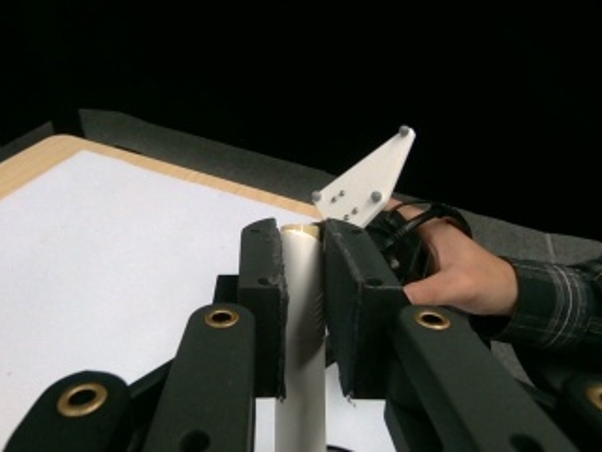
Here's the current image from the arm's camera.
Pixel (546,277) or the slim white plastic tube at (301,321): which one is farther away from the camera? pixel (546,277)
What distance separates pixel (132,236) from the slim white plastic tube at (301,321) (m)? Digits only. 0.357
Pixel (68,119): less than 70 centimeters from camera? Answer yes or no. no
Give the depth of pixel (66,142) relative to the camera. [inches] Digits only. 22.1
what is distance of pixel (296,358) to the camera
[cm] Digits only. 10.1
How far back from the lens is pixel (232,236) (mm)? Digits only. 434
